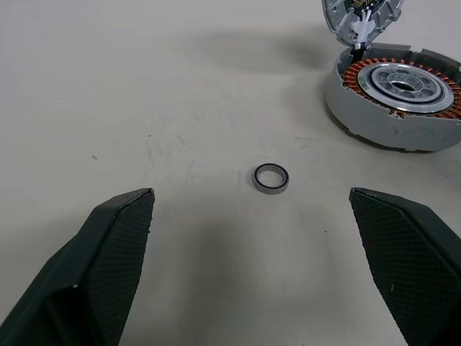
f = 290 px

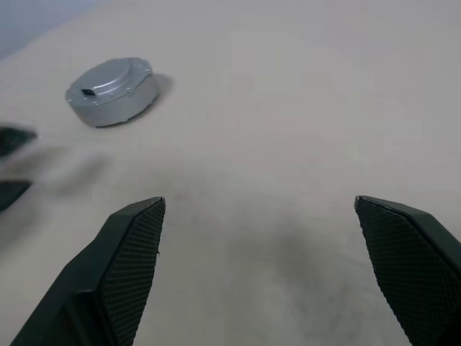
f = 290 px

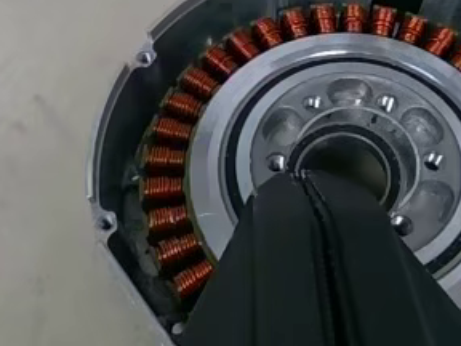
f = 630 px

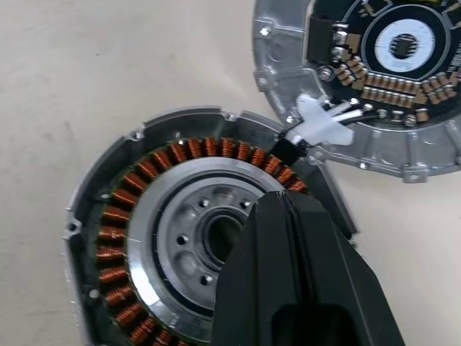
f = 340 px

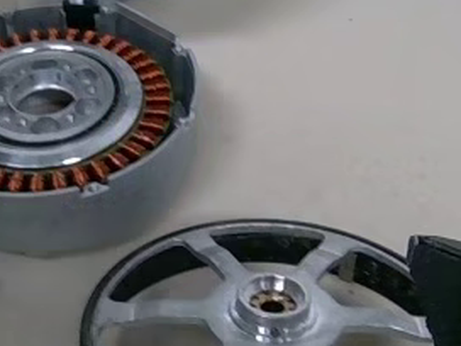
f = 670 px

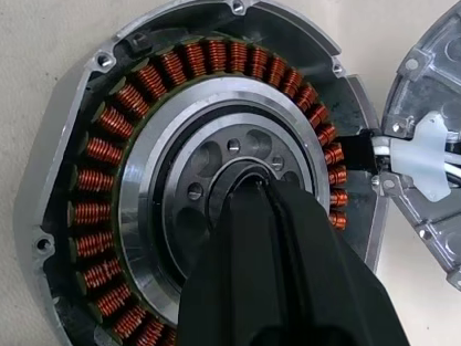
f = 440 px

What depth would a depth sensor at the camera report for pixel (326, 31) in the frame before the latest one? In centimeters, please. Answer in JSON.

{"estimate_cm": 27.3}

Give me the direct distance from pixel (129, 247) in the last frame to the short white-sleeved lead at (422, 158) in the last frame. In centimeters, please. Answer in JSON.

{"estimate_cm": 8.0}

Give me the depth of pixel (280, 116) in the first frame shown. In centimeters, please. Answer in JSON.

{"estimate_cm": 20.7}

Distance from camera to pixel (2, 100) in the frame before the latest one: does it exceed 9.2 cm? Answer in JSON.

{"estimate": true}

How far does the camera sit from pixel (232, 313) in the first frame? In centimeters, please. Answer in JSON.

{"estimate_cm": 12.2}

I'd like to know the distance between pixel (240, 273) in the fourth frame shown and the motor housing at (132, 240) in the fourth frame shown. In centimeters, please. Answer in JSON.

{"estimate_cm": 5.0}

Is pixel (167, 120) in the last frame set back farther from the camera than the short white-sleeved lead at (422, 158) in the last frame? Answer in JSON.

{"estimate": false}

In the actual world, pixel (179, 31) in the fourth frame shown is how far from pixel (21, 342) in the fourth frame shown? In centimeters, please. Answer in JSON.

{"estimate_cm": 14.7}

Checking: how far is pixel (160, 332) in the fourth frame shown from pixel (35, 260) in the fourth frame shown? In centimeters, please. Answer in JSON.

{"estimate_cm": 5.2}

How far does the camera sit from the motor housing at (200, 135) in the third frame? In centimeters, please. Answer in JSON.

{"estimate_cm": 12.1}

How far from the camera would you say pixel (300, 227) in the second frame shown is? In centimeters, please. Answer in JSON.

{"estimate_cm": 17.7}

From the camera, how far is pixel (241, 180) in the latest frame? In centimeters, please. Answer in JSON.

{"estimate_cm": 10.3}

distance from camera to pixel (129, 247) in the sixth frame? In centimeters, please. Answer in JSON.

{"estimate_cm": 8.8}

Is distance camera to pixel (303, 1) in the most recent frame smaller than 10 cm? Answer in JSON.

{"estimate": false}

